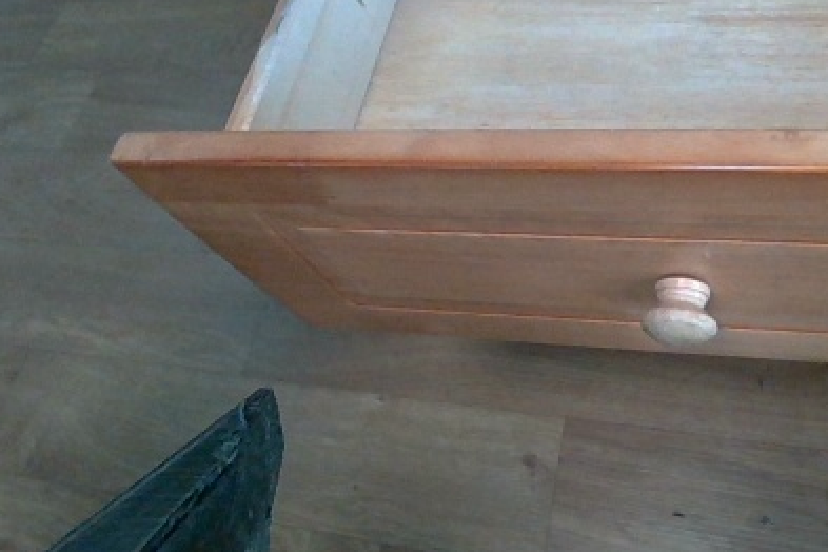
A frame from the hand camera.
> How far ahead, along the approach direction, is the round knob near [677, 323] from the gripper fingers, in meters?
0.142 m more.
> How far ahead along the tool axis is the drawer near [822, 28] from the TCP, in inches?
11.4 in forward.
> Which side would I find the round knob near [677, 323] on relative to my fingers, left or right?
Right, judging by the image.
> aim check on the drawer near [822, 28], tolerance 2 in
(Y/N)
N
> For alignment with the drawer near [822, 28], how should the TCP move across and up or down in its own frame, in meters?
It's 0.116 m right and 0.042 m down in the gripper's frame.
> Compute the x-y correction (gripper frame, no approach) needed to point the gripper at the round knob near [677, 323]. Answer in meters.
Shift 0.036 m right and 0.094 m down.
